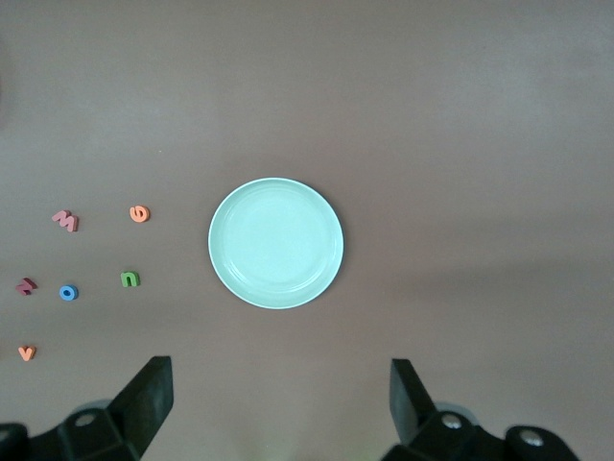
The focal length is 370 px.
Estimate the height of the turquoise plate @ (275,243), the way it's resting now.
1.8 cm
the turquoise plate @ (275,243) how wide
19.8 cm
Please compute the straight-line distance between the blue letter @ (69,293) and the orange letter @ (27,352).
13.4 cm
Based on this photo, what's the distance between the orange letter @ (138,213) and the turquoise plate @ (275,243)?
21.4 cm
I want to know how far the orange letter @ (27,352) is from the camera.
61.8 cm
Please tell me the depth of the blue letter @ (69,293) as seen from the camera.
59.9 cm
